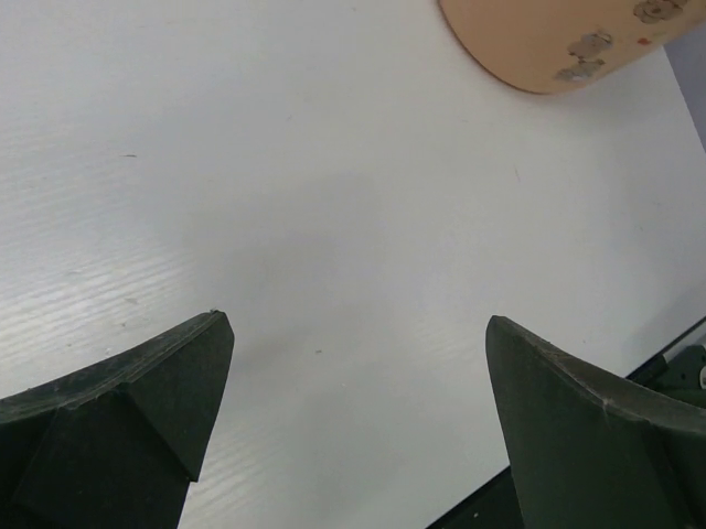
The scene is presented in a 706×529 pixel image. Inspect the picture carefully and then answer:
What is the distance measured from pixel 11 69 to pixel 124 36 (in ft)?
0.22

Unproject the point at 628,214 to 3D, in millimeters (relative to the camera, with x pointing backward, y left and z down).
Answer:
(-473, -280, -51)

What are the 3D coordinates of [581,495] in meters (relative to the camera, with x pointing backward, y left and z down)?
(-0.078, -0.039, 0.039)

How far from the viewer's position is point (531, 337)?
116 millimetres

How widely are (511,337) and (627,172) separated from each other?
0.45 m

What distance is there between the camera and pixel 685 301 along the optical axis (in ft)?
1.60

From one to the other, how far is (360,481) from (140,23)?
0.33 meters

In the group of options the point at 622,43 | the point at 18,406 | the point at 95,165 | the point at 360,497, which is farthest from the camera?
the point at 622,43

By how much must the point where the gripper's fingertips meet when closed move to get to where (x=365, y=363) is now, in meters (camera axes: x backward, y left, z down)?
(-0.184, -0.008, 0.051)

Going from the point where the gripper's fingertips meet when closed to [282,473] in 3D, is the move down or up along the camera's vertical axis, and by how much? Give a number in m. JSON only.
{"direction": "down", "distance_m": 0.112}

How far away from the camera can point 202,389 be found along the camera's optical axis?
5.05 inches

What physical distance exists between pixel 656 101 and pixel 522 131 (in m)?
0.22

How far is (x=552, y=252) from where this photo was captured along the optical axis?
0.42m

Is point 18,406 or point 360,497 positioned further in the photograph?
point 360,497

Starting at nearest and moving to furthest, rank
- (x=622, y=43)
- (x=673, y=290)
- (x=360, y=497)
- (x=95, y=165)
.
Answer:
1. (x=95, y=165)
2. (x=360, y=497)
3. (x=622, y=43)
4. (x=673, y=290)

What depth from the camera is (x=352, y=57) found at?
1.224 feet

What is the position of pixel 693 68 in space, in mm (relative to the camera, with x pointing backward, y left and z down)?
(-561, -413, -238)

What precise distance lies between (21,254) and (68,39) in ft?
0.44

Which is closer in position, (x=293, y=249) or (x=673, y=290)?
(x=293, y=249)

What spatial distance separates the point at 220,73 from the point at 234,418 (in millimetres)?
227

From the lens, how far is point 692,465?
51mm

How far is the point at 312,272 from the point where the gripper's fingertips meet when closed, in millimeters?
183

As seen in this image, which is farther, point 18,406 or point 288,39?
point 288,39

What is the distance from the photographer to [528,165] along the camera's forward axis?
1.407ft

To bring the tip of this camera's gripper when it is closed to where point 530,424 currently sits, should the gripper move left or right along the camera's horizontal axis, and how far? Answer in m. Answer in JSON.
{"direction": "right", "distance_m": 0.039}

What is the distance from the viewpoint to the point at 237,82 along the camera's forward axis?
0.33 m

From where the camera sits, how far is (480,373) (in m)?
0.37
